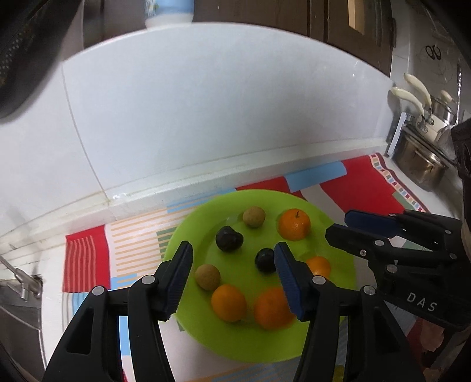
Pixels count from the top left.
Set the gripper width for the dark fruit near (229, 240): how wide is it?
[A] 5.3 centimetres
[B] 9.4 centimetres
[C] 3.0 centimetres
C
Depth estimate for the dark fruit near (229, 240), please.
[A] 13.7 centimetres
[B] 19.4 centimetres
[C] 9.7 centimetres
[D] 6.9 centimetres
B
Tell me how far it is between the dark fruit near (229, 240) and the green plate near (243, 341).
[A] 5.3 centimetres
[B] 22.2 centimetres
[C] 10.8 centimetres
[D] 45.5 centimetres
C
